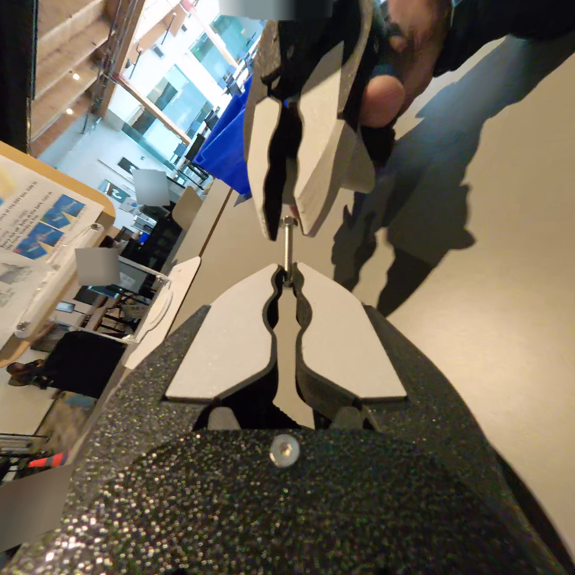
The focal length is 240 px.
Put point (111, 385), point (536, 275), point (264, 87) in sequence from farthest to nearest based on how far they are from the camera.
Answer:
point (111, 385)
point (264, 87)
point (536, 275)

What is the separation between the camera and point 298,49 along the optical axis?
0.14 m

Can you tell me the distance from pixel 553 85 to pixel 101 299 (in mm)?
6101

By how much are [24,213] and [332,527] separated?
1.924 feet

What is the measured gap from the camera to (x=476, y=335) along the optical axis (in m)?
0.13

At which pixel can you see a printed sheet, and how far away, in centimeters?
(40, 236), 40.1 centimeters

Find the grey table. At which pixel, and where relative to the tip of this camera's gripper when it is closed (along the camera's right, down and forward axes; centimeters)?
[466,280], offset (10.6, 0.5, -0.2)

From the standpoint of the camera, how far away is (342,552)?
0.04 meters

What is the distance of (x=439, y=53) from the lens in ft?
0.55

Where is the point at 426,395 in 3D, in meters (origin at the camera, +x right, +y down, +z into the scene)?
(0.038, 0.029, 0.066)

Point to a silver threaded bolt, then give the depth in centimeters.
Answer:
(288, 249), 14.1 centimeters

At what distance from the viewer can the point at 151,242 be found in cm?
234.8

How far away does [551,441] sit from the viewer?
94 millimetres

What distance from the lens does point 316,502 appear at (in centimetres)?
4.3

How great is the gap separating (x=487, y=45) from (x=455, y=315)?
271 millimetres

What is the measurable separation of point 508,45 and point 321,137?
9.26 inches

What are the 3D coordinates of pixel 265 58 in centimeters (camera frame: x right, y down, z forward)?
(-1.4, -14.6, 15.4)

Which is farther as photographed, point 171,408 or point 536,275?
point 536,275

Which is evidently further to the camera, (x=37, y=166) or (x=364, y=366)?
(x=37, y=166)

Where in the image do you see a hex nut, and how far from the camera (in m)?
(288, 222), 0.143 m

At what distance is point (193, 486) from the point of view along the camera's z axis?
4.5cm
